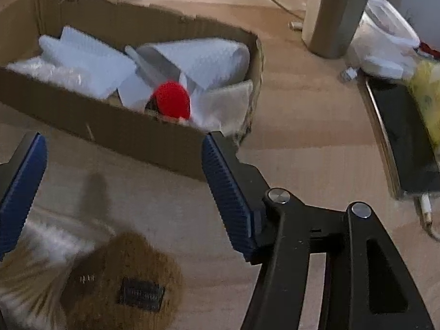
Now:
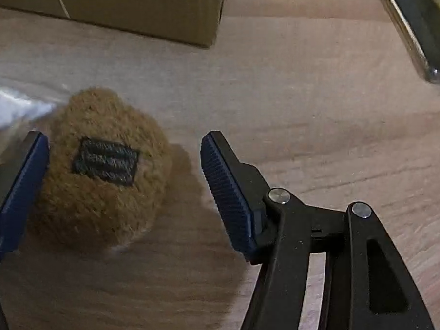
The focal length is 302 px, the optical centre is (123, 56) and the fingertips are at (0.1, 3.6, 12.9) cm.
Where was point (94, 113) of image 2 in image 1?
[131, 259]
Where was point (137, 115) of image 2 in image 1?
[163, 259]
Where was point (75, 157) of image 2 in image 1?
[118, 292]
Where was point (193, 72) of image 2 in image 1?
[202, 206]
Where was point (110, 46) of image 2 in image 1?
[132, 176]
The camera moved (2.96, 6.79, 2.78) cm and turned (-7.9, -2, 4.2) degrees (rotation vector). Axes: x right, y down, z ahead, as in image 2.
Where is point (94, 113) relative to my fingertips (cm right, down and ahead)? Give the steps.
Match in image 1: (131, 259)
Lens distortion: too large to triangulate
Estimated depth ~ 12.9 cm
Right of the camera = (x - centre x) * depth / focal length = (94 - 123) * 12.9 / 302 = -1.2 cm
Down from the camera = (y - centre y) * depth / focal length = (113 - 56) * 12.9 / 302 = 2.4 cm
From the fingertips = (right, down, depth) - fingertips = (-1.2, 2.4, 12.9) - (0.1, 3.6, 12.9) = (-1.3, -1.2, 0.0) cm
Between the fingers? maybe
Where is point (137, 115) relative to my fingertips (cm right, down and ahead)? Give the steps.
Match in image 1: (163, 259)
Lens distortion: too large to triangulate
Estimated depth ~ 13.0 cm
Right of the camera = (x - centre x) * depth / focal length = (137 - 123) * 13.0 / 302 = 0.6 cm
Down from the camera = (y - centre y) * depth / focal length = (115 - 56) * 13.0 / 302 = 2.5 cm
From the fingertips = (right, down, depth) - fingertips = (0.6, 2.5, 13.0) - (0.1, 3.6, 12.9) = (0.5, -1.1, 0.1) cm
Between the fingers? maybe
